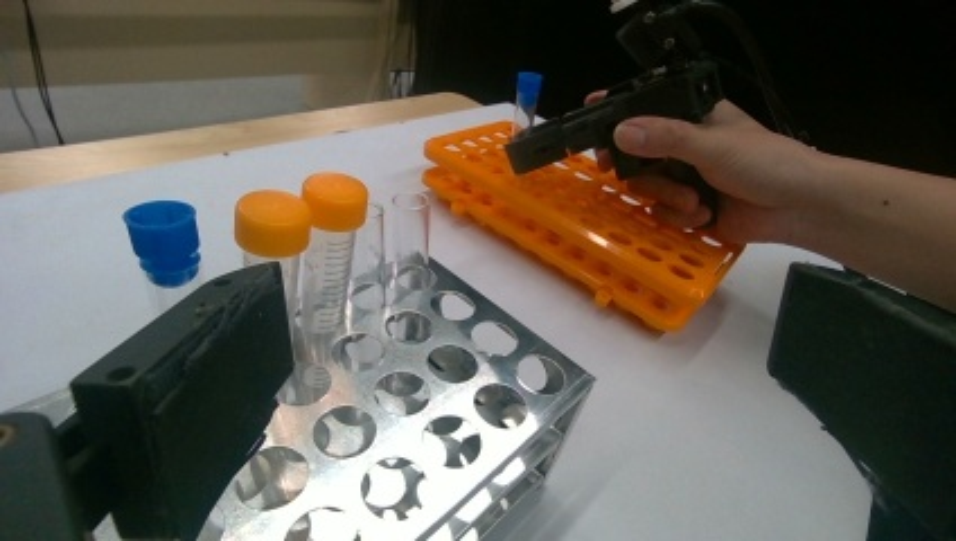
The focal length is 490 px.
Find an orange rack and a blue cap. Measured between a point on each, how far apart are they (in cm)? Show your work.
Orange rack: pixel (652, 267), depth ≈ 31.4 cm
Blue cap: pixel (161, 219), depth ≈ 12.5 cm
Gap across the image ≈ 19.4 cm
Depth gap = 31.4 − 12.5 = 18.9 cm
Total distance = √(gap across the image² + depth gap²) = √(19.4² + 18.9²) = 27.1 cm
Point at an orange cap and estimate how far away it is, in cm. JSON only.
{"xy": [273, 219], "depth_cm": 13.6}
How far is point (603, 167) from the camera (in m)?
0.365
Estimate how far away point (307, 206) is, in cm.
14.6
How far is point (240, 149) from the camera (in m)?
0.468
